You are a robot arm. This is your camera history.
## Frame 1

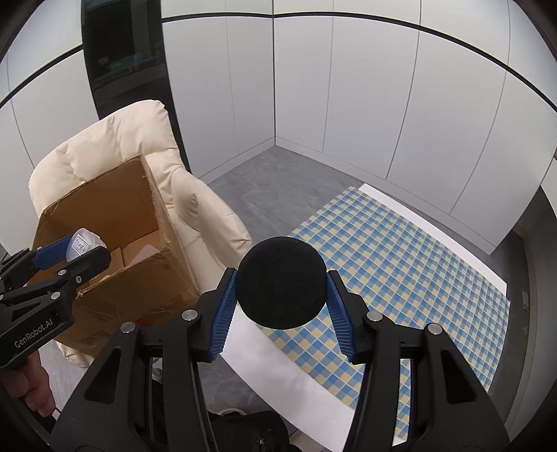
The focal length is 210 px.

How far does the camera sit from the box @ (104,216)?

roughly 37.6 cm

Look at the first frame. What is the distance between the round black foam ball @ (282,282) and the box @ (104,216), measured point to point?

roughly 48.6 cm

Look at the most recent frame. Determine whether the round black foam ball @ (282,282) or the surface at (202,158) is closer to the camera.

the round black foam ball @ (282,282)

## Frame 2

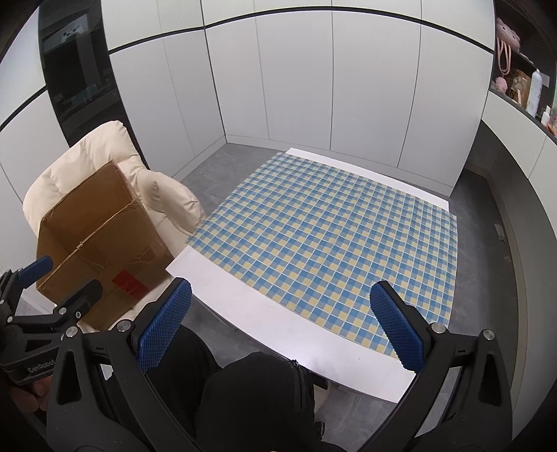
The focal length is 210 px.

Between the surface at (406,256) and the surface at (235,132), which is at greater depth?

the surface at (235,132)

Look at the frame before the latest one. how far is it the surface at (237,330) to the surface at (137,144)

roughly 54.2 cm

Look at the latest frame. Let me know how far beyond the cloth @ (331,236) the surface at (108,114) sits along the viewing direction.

roughly 137.0 cm

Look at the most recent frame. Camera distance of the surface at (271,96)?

roughly 126.9 cm

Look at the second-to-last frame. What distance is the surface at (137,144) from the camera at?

roughly 48.1 cm

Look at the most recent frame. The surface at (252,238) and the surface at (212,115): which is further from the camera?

the surface at (212,115)

